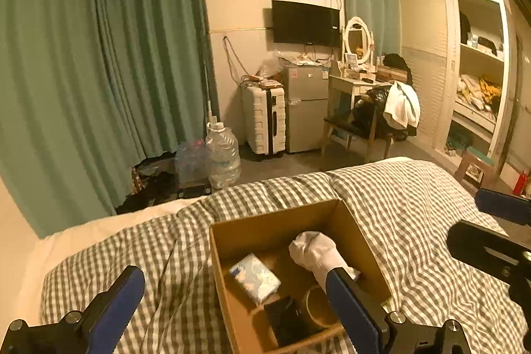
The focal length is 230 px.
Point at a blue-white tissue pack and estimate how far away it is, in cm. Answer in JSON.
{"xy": [255, 278], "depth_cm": 36.1}
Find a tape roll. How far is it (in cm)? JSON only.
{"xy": [317, 306], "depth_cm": 33.0}
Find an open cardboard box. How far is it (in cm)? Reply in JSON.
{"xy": [361, 242], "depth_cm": 32.2}
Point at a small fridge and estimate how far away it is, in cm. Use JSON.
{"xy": [306, 108], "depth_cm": 181.9}
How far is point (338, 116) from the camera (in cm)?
170.2
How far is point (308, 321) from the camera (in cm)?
29.4
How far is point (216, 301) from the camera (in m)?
0.363
